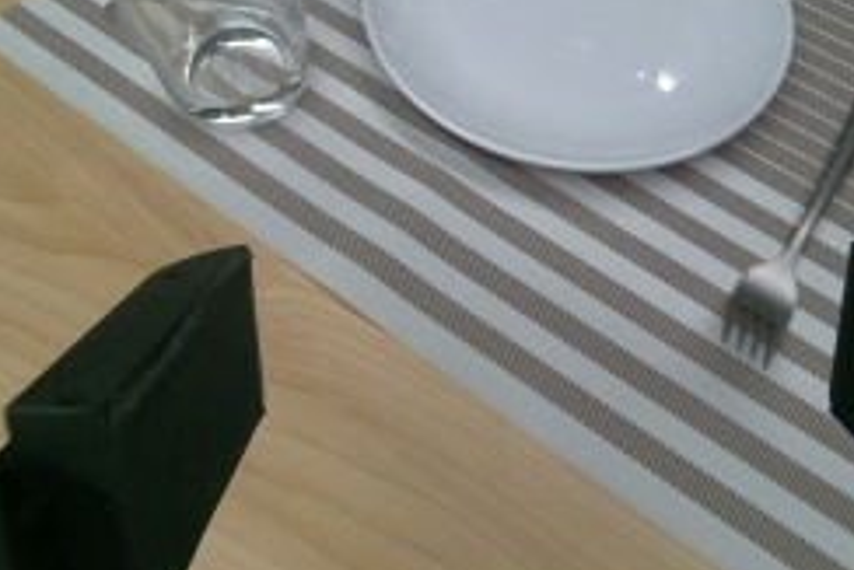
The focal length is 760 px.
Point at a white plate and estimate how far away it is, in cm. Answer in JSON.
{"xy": [579, 12], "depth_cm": 37.1}
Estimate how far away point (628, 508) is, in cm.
26.2
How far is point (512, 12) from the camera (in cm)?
36.9
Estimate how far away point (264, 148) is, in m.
0.330
